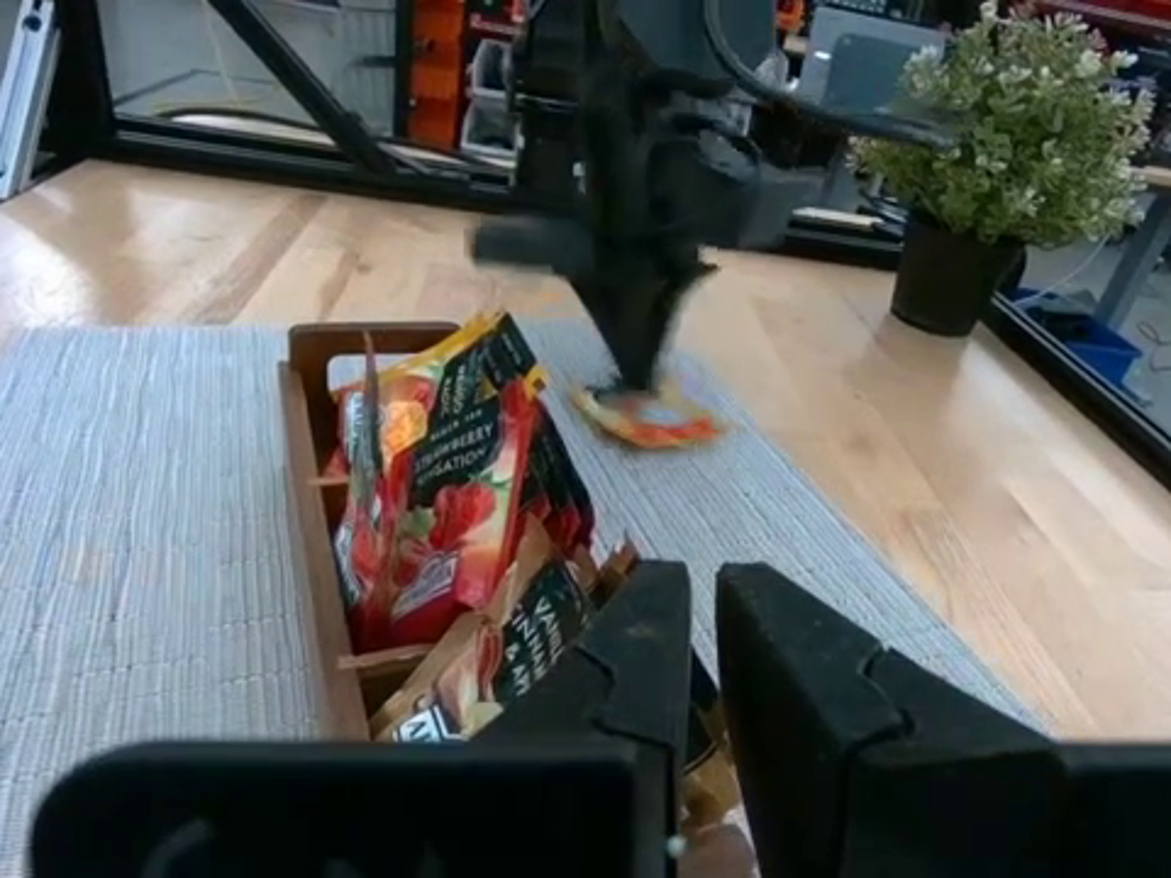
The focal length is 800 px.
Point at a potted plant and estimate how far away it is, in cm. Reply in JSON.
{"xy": [1028, 186], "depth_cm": 49.3}
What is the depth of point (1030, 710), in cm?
29.2
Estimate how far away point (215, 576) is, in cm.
27.8
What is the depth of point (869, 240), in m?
0.727
